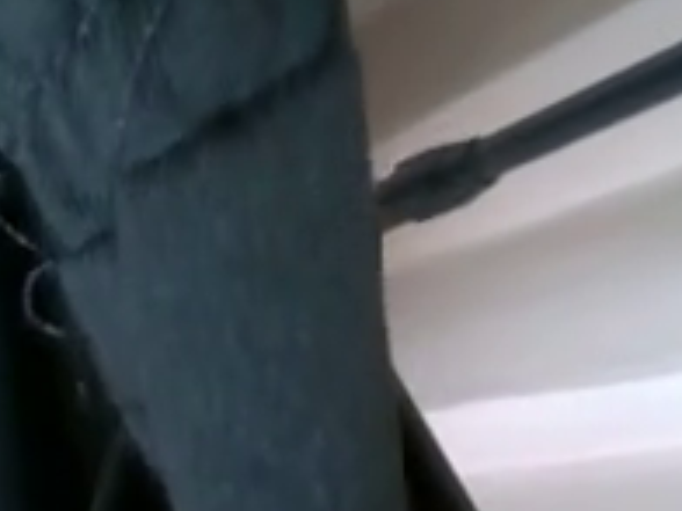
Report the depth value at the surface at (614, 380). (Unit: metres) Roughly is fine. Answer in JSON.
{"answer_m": 0.81}

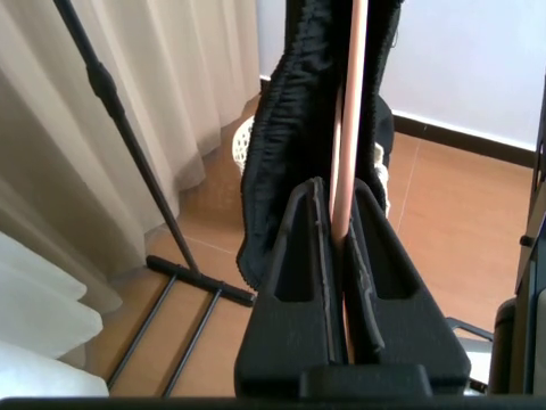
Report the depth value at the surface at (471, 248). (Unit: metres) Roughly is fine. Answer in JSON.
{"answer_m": 1.28}

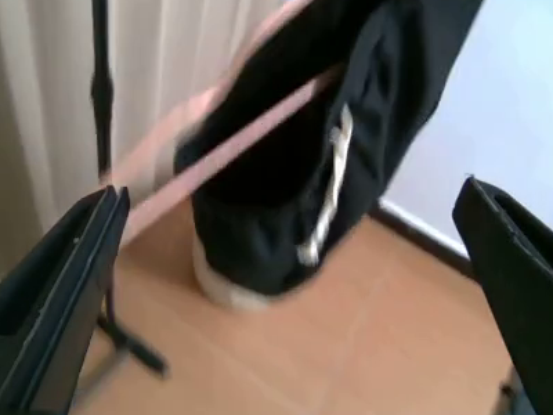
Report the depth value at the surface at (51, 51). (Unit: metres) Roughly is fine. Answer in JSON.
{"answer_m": 0.84}

